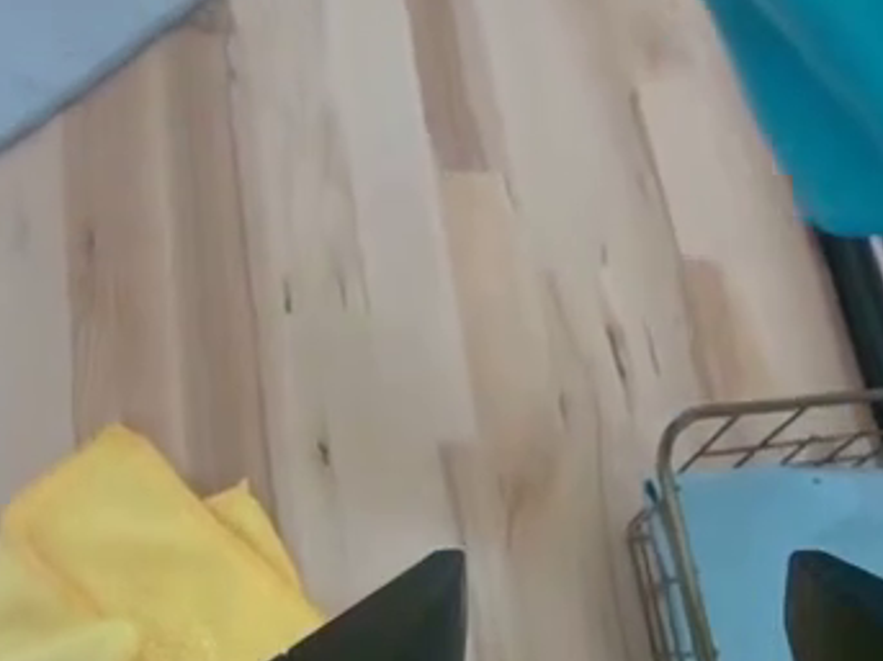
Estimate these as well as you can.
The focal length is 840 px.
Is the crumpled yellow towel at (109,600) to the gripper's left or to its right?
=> left
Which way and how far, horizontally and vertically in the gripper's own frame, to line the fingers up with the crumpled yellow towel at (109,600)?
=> left by 7.3 in, then down by 4.7 in
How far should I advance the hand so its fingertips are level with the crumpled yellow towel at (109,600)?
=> around 7.4 in
